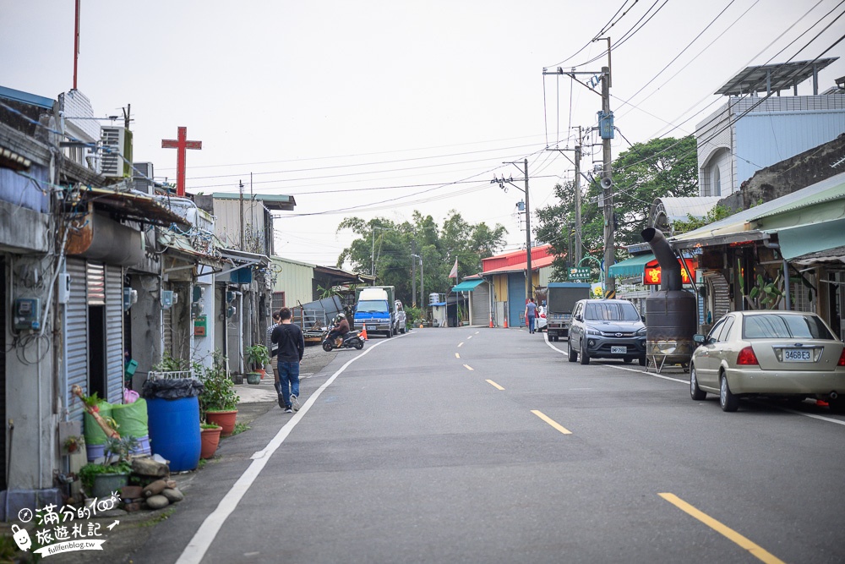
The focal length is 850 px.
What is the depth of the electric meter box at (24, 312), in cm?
794.9
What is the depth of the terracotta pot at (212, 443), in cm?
1038.3
